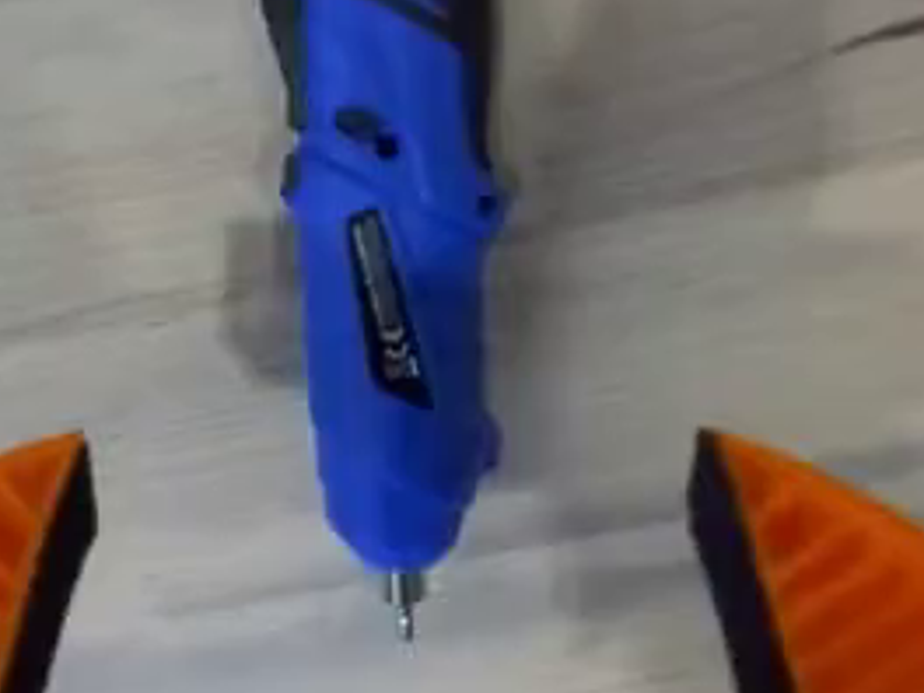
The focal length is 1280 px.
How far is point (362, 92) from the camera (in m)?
0.303
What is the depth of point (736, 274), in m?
0.350
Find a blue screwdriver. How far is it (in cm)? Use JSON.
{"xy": [383, 8], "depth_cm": 29.9}
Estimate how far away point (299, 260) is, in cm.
32.2
